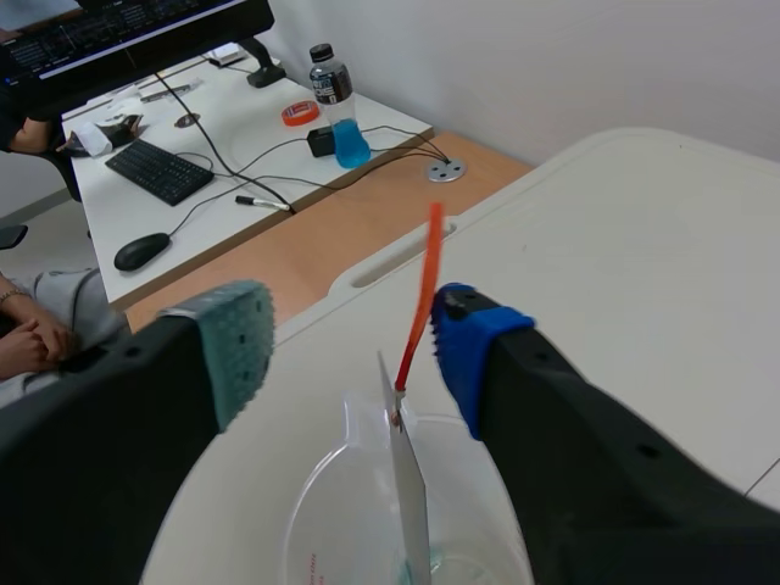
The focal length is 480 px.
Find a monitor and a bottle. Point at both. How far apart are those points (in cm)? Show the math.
Monitor: pixel (68, 51), depth: about 101.2 cm
Bottle: pixel (332, 82), depth: about 82.3 cm
Offset across the image: about 61.3 cm
Depth offset = 101.2 - 82.3 = 18.9 cm
Distance = sqrt(offset across the image^2 + depth offset^2) = sqrt(61.3^2 + 18.9^2) = 64.1 cm
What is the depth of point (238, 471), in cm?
29.3
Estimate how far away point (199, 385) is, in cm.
8.3
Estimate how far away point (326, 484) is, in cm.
27.8
